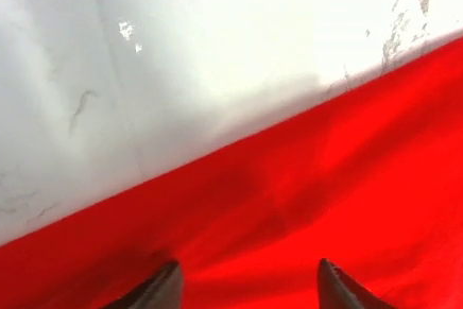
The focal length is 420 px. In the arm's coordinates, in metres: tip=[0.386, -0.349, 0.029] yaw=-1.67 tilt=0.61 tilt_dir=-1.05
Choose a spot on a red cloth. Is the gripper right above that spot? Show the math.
Red cloth: pixel (434, 181)
Where the gripper would land: (235, 257)
Error right in the picture ≈ 0.105 m
Error up in the picture ≈ 0.006 m
Picture right, in the arm's axes = (cos(yaw), sin(yaw)) = (cos(-1.67), sin(-1.67)) = (-0.099, -0.995)
Picture up, in the arm's axes = (-sin(yaw), cos(yaw)) = (0.995, -0.099)
Move = error right · picture right + error up · picture up = 0.105 · (-0.099, -0.995) + 0.006 · (0.995, -0.099) = (-0.004, -0.105) m
Target = tip + move = (0.386, -0.349) + (-0.004, -0.105) = (0.382, -0.454) m
Length of the move = √((-0.004)² + (-0.105)²) = 0.105 m
Lined up (within 0.02 m)? 0.105 ≥ 0.02, so no
